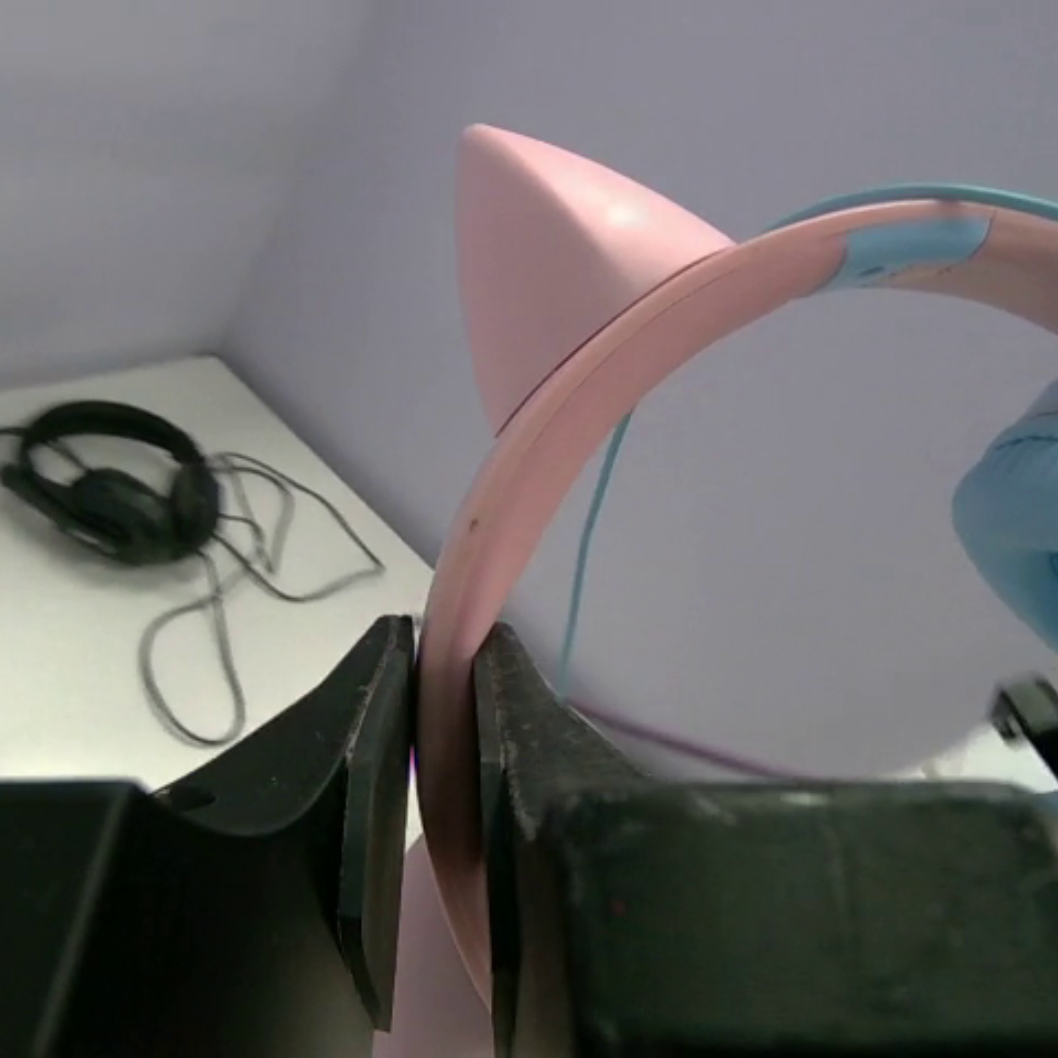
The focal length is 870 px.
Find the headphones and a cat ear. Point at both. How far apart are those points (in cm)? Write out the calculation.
Headphones: pixel (106, 508), depth: about 67.4 cm
Cat ear: pixel (567, 241), depth: about 13.7 cm
Offset across the image: about 30.6 cm
Depth offset = 67.4 - 13.7 = 53.7 cm
Distance = sqrt(offset across the image^2 + depth offset^2) = sqrt(30.6^2 + 53.7^2) = 61.8 cm
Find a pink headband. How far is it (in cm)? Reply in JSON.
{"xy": [596, 285], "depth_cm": 13.3}
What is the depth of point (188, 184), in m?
0.782
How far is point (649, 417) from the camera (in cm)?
78.7
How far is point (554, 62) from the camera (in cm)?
73.0
